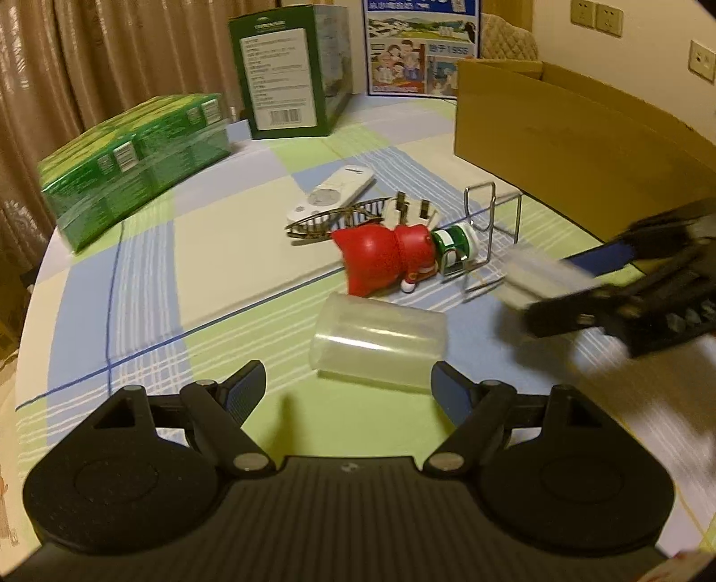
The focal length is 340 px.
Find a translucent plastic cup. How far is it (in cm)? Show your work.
Pixel: (371, 340)
Edges: (315, 328), (444, 355)
Apparent span = sqrt((444 - 315)^2 + (355 - 328)^2) = 132 px
Actual span: about 7.3 cm
Depth = focal length * actual span / apparent span = 340 * 7.3 / 132 = 18.8 cm
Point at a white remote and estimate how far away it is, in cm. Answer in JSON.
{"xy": [344, 185], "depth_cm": 32.2}
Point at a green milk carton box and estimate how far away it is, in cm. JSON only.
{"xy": [291, 53], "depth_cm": 36.3}
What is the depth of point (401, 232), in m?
0.23
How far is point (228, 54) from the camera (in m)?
1.02
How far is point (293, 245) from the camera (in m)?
0.28
